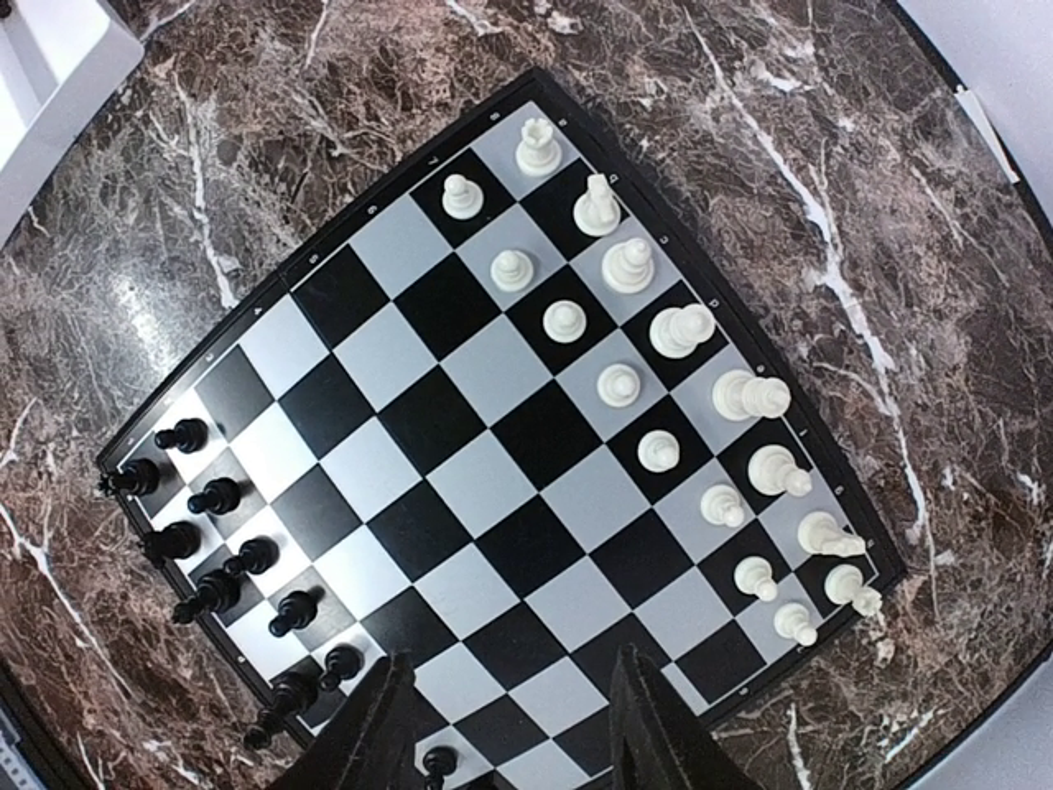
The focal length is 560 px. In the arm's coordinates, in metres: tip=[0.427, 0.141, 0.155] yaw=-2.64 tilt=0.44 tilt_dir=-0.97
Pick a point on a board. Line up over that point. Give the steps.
Board: pixel (440, 473)
Going straight down, the gripper lands at: (528, 526)
Gap right in the image ≈ -0.034 m
Gap up in the image ≈ 0.021 m
Image right, in the arm's axes = (cos(yaw), sin(yaw)) = (cos(-2.64), sin(-2.64)) = (-0.877, -0.481)
Image up, in the arm's axes = (-sin(yaw), cos(yaw)) = (0.481, -0.877)
Move = gap right * image right + gap up * image up = -0.034 * (-0.877, -0.481) + 0.021 * (0.481, -0.877) = (0.040, -0.002) m
Target = tip + move = (0.427, 0.141) + (0.040, -0.002) = (0.467, 0.139) m
Length of the move = sqrt(0.040^2 + (-0.002)^2) = 0.040 m
Lined up before moving (within 0.02 m)? 0.040 >= 0.02, so no
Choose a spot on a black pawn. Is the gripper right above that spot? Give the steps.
Black pawn: pixel (188, 435)
Going straight down, the gripper lands at: (528, 526)
Gap right in the image ≈ -0.148 m
Gap up in the image ≈ 0.034 m
Image right, in the arm's axes = (cos(yaw), sin(yaw)) = (cos(-2.64), sin(-2.64)) = (-0.877, -0.481)
Image up, in the arm's axes = (-sin(yaw), cos(yaw)) = (0.481, -0.877)
Move = gap right * image right + gap up * image up = -0.148 * (-0.877, -0.481) + 0.034 * (0.481, -0.877) = (0.146, 0.041) m
Target = tip + move = (0.427, 0.141) + (0.146, 0.041) = (0.573, 0.182) m
Length of the move = sqrt(0.146^2 + 0.041^2) = 0.152 m
Lined up (within 0.02 m)? 0.152 >= 0.02, so no
